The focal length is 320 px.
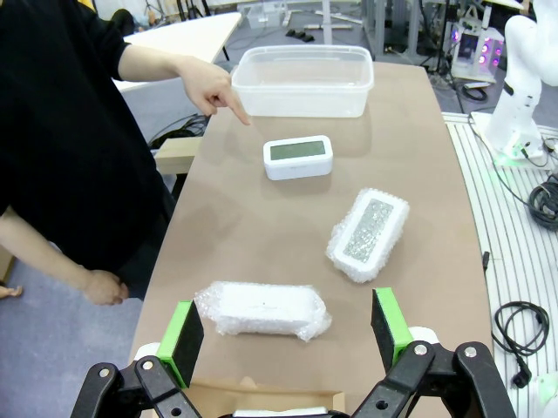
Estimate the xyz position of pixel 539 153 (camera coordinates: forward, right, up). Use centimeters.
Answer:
(74.1, 80.3, 18.8)

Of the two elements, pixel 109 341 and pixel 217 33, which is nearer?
pixel 217 33

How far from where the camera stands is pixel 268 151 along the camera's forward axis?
62.4 centimetres

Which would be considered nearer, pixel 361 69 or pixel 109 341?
pixel 361 69

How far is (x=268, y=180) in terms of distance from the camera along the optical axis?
0.642 meters

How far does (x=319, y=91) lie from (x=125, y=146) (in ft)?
1.411

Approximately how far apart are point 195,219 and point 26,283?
1897mm

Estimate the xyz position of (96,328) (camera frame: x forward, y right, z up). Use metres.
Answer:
(1.422, -0.994, -0.616)

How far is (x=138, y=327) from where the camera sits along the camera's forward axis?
1.603 feet

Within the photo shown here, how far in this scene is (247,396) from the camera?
1.369 feet

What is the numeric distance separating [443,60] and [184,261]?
8.294 feet

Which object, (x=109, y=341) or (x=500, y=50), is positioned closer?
(x=109, y=341)

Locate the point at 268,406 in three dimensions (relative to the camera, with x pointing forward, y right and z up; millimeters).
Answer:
(405, -20, -282)

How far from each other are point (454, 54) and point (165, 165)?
7.509 ft

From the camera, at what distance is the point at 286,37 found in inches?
110.46

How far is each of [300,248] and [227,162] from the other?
27.0cm

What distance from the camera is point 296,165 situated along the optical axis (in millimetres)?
607

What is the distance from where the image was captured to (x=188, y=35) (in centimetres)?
119.2

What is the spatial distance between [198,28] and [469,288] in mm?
1410

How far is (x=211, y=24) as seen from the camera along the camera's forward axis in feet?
4.031

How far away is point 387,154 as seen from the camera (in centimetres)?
65.0

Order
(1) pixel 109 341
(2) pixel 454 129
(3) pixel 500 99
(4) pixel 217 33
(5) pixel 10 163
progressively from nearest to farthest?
(5) pixel 10 163, (3) pixel 500 99, (2) pixel 454 129, (4) pixel 217 33, (1) pixel 109 341

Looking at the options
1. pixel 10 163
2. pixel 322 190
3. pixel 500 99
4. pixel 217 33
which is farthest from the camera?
pixel 217 33
